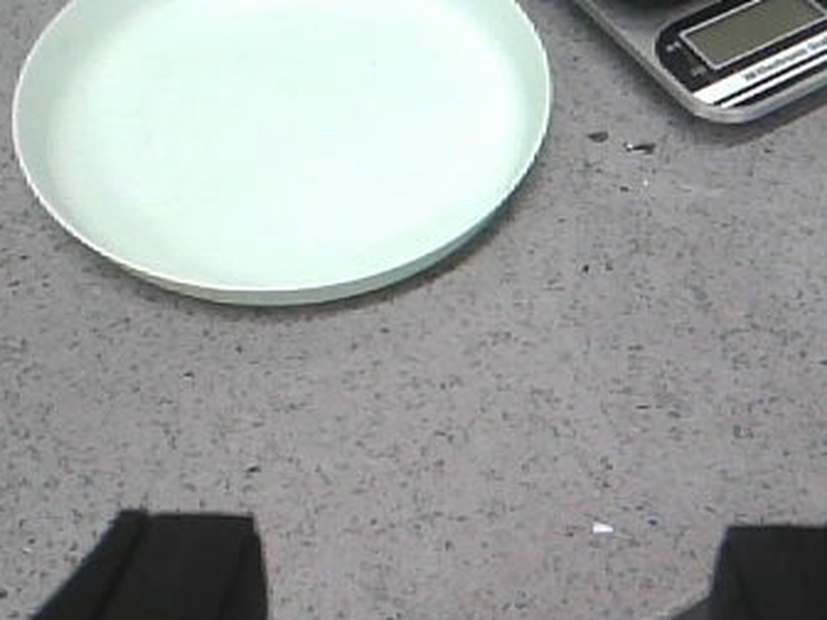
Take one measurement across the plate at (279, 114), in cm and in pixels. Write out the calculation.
Actual span ~ 18.0 cm
Edges: (13, 113), (547, 113)
Span in pixels = 547 - 13 = 534 px
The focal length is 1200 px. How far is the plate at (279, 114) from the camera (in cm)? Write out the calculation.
Distance from the camera = focal length * actual span / span in pixels = 1200 * 18.0 / 534 = 40.4 cm
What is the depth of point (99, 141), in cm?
41.8
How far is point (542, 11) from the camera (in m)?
0.474
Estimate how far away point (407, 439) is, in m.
0.356
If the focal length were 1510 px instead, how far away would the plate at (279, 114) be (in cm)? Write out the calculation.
Distance from the camera = focal length * actual span / span in pixels = 1510 * 18.0 / 534 = 50.9 cm
